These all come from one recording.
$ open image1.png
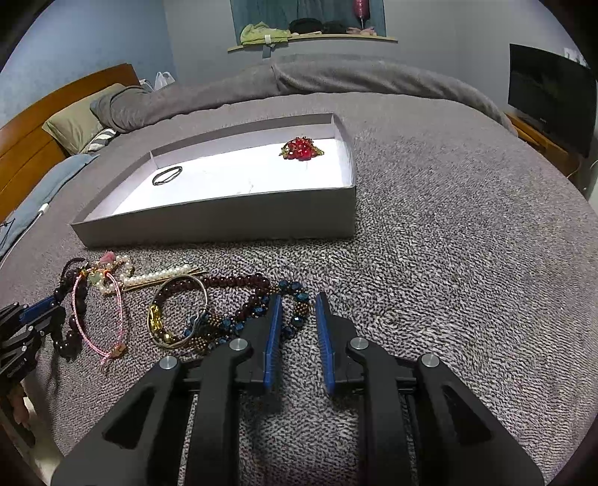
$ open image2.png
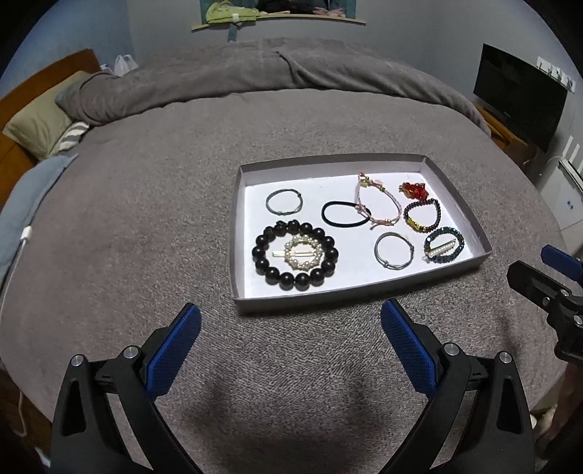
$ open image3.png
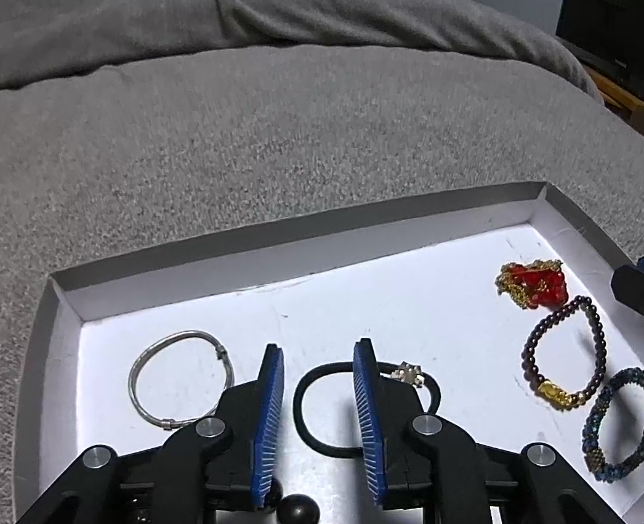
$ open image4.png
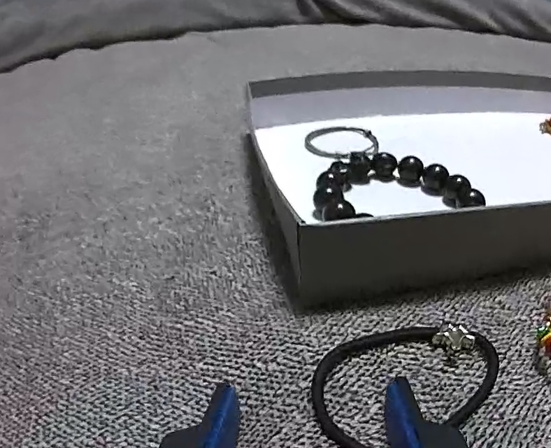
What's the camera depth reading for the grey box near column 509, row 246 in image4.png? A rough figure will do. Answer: 15 cm
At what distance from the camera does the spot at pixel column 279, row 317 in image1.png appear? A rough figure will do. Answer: 10 cm
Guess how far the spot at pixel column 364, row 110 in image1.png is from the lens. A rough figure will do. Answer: 39 cm
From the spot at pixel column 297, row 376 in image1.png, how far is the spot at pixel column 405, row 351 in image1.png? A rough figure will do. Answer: 5 cm
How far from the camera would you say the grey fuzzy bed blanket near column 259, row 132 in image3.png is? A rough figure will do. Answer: 31 cm
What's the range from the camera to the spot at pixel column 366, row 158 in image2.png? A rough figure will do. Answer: 30 cm
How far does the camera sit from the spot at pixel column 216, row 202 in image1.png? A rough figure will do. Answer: 13 cm
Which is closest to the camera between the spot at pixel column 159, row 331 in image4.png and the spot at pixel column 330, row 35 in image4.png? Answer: the spot at pixel column 159, row 331 in image4.png
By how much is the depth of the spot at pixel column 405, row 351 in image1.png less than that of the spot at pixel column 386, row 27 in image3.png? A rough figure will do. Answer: 44 cm
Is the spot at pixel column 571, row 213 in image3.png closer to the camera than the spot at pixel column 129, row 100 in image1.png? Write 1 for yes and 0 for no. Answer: 1
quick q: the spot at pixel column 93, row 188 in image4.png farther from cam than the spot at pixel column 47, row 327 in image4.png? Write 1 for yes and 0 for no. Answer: 1
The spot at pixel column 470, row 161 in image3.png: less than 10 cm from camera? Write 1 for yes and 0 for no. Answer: 0
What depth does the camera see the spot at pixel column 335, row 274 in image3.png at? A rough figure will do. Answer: 20 cm
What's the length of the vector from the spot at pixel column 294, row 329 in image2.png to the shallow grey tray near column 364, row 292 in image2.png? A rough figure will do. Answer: 7 cm
